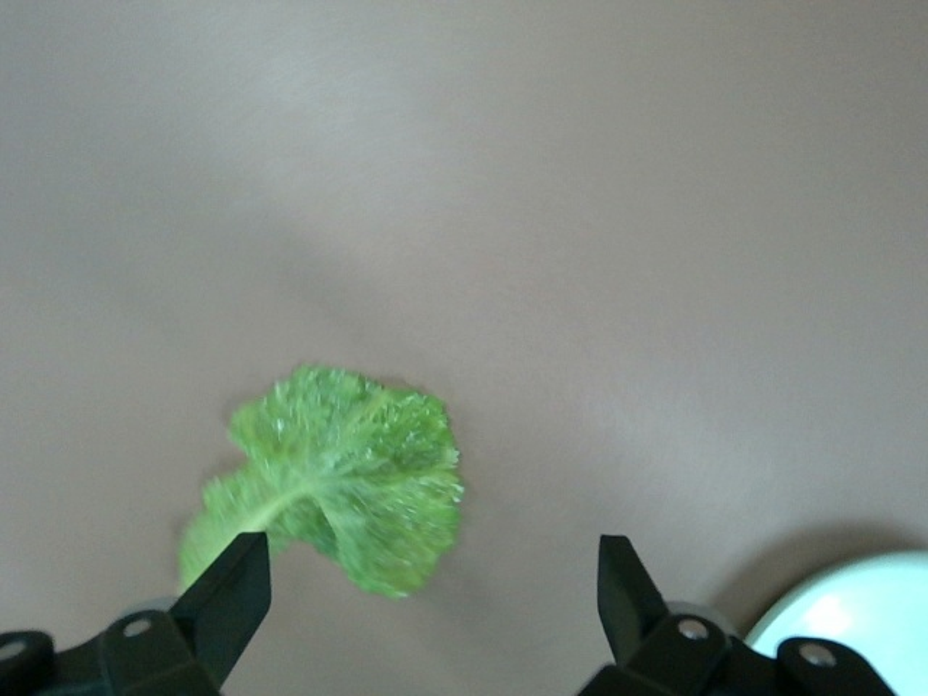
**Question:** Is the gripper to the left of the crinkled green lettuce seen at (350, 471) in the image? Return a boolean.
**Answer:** False

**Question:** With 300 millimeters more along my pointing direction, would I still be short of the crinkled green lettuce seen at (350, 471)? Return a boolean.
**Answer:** False

